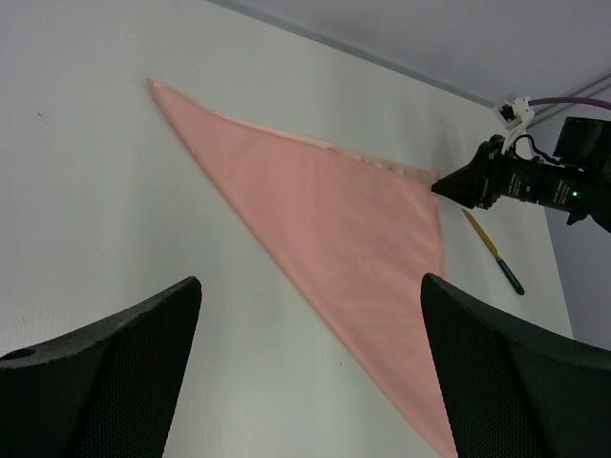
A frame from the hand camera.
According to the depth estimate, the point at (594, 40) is 68.4 cm from the camera.
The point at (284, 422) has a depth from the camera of 42.2 cm.
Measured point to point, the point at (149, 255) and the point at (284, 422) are 23.9 cm apart.
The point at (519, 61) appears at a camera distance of 72.4 cm.
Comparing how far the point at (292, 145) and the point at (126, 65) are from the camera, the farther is the point at (292, 145).
